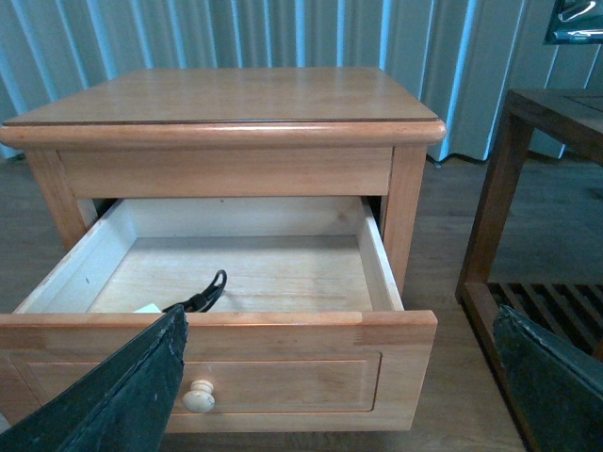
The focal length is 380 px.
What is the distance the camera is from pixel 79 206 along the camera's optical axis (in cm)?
45.0

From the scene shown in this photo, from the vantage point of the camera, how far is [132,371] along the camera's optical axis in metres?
0.071

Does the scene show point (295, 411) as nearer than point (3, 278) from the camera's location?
Yes

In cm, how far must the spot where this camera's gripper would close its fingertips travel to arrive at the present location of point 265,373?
22.5

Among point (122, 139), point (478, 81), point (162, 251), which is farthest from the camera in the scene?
point (478, 81)

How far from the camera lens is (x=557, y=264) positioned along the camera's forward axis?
1059 millimetres

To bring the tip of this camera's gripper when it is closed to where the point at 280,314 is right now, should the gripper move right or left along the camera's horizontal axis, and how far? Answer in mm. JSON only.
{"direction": "left", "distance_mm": 24}

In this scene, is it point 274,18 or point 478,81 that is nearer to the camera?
point 274,18

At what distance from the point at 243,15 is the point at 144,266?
1.172 meters

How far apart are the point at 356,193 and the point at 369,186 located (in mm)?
17

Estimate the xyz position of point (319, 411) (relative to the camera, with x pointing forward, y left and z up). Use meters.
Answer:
(0.331, -0.016, -0.160)

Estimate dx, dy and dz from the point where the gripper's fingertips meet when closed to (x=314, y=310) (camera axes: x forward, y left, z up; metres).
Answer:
(0.333, -0.006, -0.070)

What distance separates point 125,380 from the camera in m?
0.069

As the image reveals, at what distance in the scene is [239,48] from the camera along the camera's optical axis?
4.581 ft

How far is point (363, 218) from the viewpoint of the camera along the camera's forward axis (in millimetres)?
494

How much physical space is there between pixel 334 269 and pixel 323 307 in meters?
0.071

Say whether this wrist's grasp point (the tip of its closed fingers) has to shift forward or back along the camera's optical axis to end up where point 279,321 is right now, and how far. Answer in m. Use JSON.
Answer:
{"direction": "forward", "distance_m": 0.176}

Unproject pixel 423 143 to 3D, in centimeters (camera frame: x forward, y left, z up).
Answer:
(40.3, -13.1, 9.4)

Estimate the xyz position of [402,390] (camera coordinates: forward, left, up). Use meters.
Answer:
(0.315, -0.085, -0.135)

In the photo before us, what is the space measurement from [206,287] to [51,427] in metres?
0.421

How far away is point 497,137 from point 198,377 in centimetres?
67.6

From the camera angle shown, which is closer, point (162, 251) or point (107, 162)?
point (107, 162)

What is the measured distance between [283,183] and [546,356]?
37.0 centimetres

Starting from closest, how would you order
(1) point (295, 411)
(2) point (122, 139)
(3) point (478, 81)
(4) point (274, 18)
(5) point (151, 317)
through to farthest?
(5) point (151, 317) → (1) point (295, 411) → (2) point (122, 139) → (4) point (274, 18) → (3) point (478, 81)

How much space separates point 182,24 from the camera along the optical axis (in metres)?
1.322

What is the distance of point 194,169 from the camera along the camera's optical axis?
42.2 cm

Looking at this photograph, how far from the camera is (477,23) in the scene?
56.84 inches
